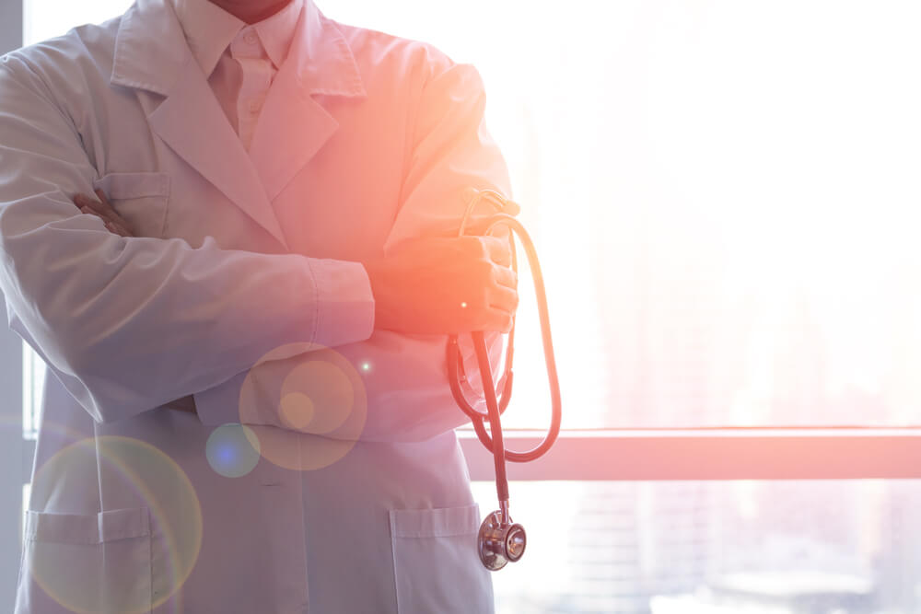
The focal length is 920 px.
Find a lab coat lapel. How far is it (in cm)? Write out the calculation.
Location: (213, 146)
Edges: (172, 91), (286, 246)
Size in the image = √((286 - 172)² + (246 - 91)²) = 192 px
Real size ≈ 19.5 cm
Distance = focal length × real size / size in the image = 920 × 19.5 / 192 = 93.4 cm
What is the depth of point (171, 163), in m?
0.931
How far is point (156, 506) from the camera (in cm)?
87.5
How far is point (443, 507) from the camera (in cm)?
93.6
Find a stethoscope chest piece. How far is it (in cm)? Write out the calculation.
Location: (500, 541)
Edges: (498, 570), (501, 512)
Size in the image = √((501 - 498)² + (570 - 512)²) = 58 px
Real size ≈ 5.1 cm
Distance = focal length × real size / size in the image = 920 × 5.1 / 58 = 80.9 cm
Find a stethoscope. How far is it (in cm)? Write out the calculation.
Location: (500, 522)
Edges: (503, 196), (503, 566)
Size in the image = 566 - 196 = 370 px
Real size ≈ 33.3 cm
Distance = focal length × real size / size in the image = 920 × 33.3 / 370 = 82.8 cm
